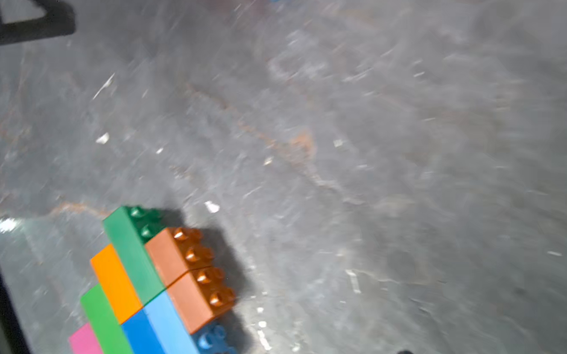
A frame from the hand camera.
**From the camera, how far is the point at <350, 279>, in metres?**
0.187 metres.

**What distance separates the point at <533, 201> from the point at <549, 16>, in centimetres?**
11.7 centimetres.

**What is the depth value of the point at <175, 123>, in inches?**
9.7 inches.

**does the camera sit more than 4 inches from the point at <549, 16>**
Yes.

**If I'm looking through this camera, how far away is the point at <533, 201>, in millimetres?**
166 millimetres.

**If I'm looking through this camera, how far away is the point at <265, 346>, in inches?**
7.6 inches.

